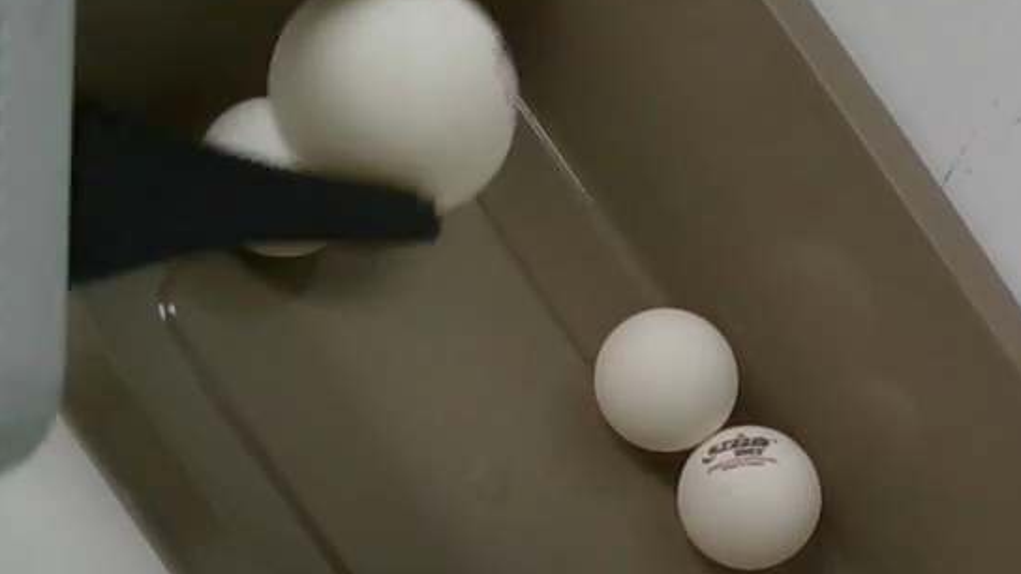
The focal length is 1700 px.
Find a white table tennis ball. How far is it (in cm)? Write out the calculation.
Pixel: (387, 74)
Edges: (278, 45), (514, 118)
Apparent span = sqrt((514 - 278)**2 + (118 - 45)**2) = 247 px
Real span ~ 4.1 cm
Depth = focal length * real span / apparent span = 1700 * 4.1 / 247 = 28.2 cm
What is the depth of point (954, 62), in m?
0.446
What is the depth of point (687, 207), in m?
0.493
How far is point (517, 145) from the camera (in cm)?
50.7
